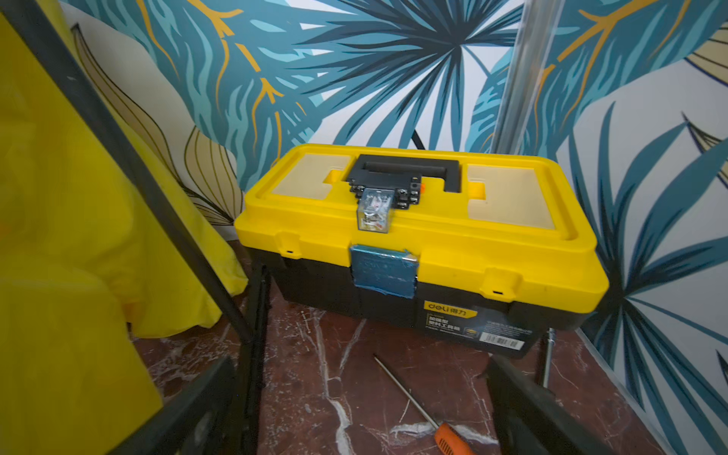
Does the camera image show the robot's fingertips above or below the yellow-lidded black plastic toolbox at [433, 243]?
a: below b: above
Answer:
a
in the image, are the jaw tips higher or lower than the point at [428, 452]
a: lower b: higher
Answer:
b
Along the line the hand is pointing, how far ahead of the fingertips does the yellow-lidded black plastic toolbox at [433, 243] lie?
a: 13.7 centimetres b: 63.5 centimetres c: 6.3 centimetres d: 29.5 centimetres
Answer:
a
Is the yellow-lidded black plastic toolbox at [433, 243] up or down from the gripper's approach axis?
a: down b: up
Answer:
a
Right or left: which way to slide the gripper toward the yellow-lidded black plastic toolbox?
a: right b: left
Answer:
a
